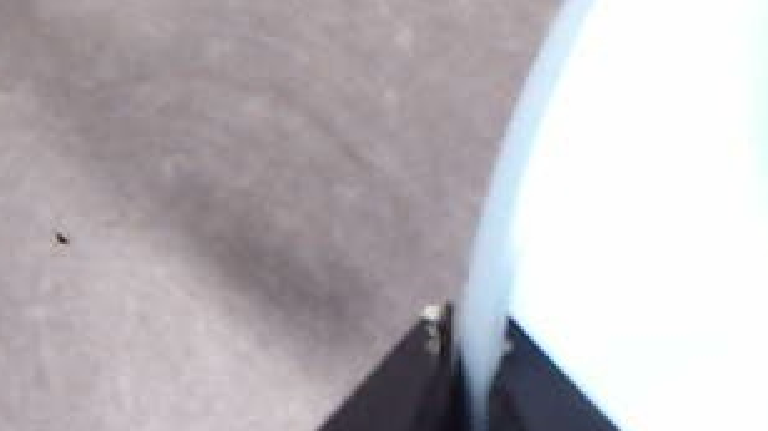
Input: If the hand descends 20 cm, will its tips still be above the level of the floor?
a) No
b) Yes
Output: a
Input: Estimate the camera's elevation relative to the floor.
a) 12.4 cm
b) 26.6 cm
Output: b
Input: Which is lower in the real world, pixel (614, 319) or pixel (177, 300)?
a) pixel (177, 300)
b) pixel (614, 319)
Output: a
